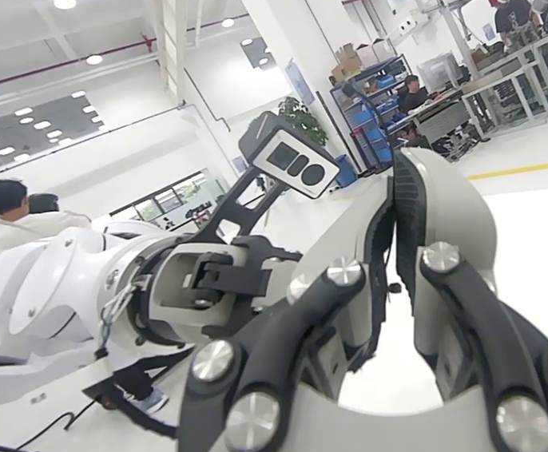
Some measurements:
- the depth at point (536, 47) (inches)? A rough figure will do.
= 108
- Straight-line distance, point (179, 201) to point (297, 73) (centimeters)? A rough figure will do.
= 374
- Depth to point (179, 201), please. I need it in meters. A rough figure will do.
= 7.43
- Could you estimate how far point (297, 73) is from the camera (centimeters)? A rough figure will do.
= 455
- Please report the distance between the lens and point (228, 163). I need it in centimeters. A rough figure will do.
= 760
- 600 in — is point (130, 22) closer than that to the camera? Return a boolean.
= True
